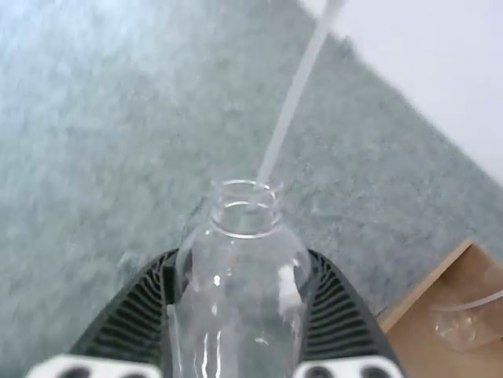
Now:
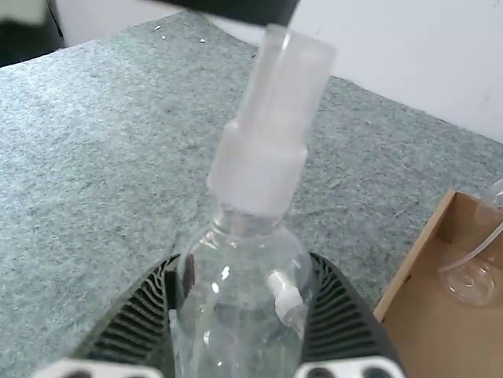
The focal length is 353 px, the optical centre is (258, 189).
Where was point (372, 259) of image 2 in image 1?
[373, 278]
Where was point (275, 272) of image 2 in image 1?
moved
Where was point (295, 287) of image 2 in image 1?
moved
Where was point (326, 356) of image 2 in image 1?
on the gripper
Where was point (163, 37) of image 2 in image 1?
out of view
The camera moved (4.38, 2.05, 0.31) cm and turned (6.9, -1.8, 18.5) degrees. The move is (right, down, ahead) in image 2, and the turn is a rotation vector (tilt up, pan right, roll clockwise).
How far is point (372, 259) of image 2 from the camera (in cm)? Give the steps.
Match in image 1: (373, 278)
Lens distortion: small
Without the rotation = (373, 278) rotated by (-6.9, 1.8, -18.5) degrees = (420, 280)
Disparity in x = 420 - 372 = 48 px
Pixels from centre = 420 - 258 = 162 px
Depth = (focal length · move right - pixels from centre · move ahead) / disparity = (353 · 4.38 - 162 · 0.31) / 48 = (1546.14 - 50.22) / 48 = 1495.92 / 48 = 31.2 cm
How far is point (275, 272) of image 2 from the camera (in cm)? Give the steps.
Match in image 1: it moved, so can't triangulate
Depth ≈ 10.8 cm
